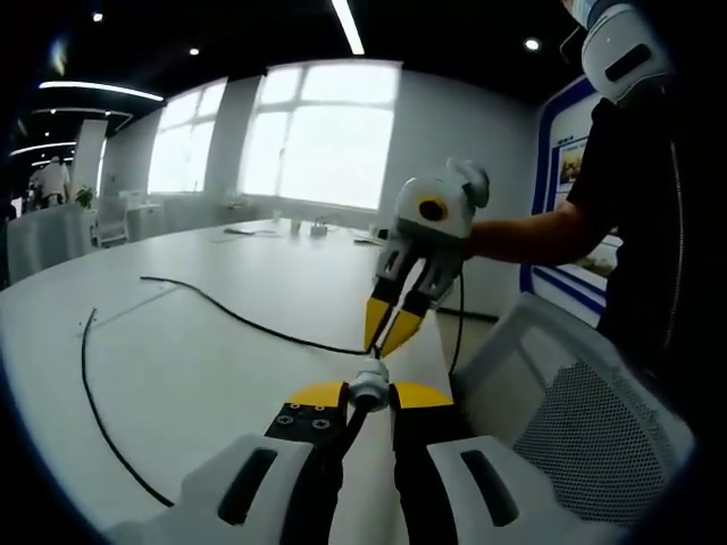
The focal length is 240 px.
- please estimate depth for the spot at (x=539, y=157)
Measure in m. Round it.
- Depth: 1.75 m.
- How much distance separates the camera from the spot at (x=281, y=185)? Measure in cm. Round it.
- It's roughly 257 cm from the lens.
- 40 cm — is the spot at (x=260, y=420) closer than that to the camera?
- Yep.
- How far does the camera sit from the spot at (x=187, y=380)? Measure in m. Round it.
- Estimated at 0.21 m.
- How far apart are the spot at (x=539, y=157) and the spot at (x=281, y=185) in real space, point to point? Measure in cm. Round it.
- I'd say 287 cm.
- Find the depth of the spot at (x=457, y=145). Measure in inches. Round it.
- The spot at (x=457, y=145) sits about 81 in away.
